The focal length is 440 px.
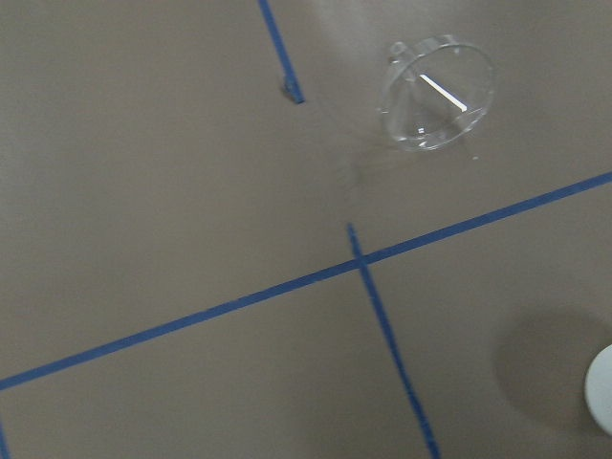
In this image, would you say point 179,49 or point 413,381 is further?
point 179,49

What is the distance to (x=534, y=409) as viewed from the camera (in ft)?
1.398

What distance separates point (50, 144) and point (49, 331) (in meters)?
0.192

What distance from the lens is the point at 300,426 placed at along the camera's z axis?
0.428m

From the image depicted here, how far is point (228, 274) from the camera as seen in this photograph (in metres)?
0.445

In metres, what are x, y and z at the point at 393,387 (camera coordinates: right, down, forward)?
(0.084, 0.151, 0.430)

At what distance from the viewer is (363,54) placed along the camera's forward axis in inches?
18.33

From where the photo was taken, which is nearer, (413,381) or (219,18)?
(413,381)

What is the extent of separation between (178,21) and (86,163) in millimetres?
181

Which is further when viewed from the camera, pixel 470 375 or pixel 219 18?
pixel 219 18

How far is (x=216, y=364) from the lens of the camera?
436 millimetres

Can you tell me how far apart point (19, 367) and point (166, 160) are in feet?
0.830

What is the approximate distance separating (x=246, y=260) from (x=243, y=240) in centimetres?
2.0

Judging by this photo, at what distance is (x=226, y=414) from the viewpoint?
0.431 meters

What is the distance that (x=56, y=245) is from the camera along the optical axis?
45.3cm

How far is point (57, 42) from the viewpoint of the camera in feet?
1.567

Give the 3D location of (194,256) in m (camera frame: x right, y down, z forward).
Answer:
(-0.113, 0.025, 0.448)

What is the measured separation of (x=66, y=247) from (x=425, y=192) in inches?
14.50

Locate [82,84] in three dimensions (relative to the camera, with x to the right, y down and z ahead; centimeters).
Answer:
(-23.8, -15.7, 47.1)

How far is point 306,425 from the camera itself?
42.8cm

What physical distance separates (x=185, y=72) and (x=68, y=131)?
5.43 inches
